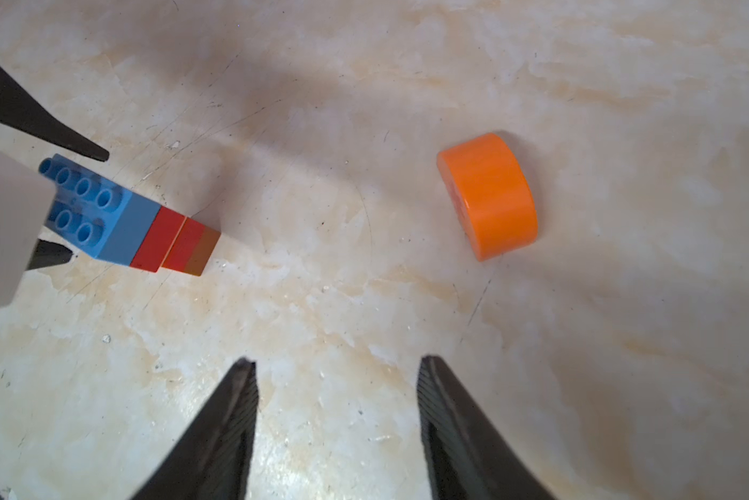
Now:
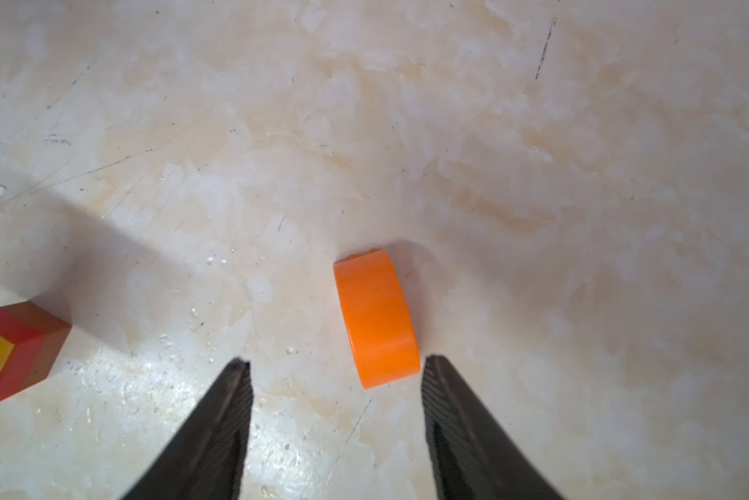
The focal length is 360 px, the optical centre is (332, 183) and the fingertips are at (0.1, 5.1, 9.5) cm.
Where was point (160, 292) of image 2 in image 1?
[288, 201]
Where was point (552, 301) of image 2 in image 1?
[686, 170]
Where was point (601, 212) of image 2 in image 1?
[726, 78]
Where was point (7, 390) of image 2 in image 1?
[176, 264]
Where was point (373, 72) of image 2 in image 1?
[456, 11]
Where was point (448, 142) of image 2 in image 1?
[535, 48]
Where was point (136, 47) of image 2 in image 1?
[269, 37]
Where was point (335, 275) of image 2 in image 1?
[439, 166]
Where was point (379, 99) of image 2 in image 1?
[464, 30]
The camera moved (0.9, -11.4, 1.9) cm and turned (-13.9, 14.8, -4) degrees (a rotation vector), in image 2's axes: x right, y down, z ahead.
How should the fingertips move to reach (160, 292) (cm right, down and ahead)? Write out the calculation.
In image 1: (288, 201)
Lens distortion: small
Without the rotation = (288, 201) rotated by (13.9, -14.8, 4) degrees = (188, 104)
Shift in y = 104 - 292 = -188 px
Pixels from centre = 104 - 183 = -79 px
Depth = (focal length * move down - pixels from centre * move ahead) / shift = (360 * (-11.4) - (-79) * 1.9) / (-188) = (-4104 - (-150.1)) / (-188) = -3953.9 / (-188) = 21.0 cm
Right of the camera ~ -10.1 cm
Down from the camera ~ 6.0 cm
From the fingertips = (right, down, depth) - fingertips = (-10.1, 6.0, 21.0) - (0.1, 5.1, 9.5) = (-10.2, 0.9, 11.5) cm
Would closing now pinch that exact spot? no
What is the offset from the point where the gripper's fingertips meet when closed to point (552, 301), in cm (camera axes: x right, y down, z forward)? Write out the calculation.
In image 1: (686, 170)
Lens distortion: small
Without the rotation = (686, 170) rotated by (13.9, -14.8, 4) degrees = (547, 109)
Shift in y = 109 - 301 = -192 px
Pixels from centre = 109 - 183 = -74 px
Depth = (focal length * move down - pixels from centre * move ahead) / shift = (360 * (-11.4) - (-74) * 1.9) / (-192) = (-4104 - (-140.6)) / (-192) = -3963.4 / (-192) = 20.6 cm
Right of the camera ~ 12.6 cm
Down from the camera ~ 6.3 cm
From the fingertips = (right, down, depth) - fingertips = (12.6, 6.3, 20.6) - (0.1, 5.1, 9.5) = (12.5, 1.2, 11.1) cm
Would closing now pinch that exact spot? no
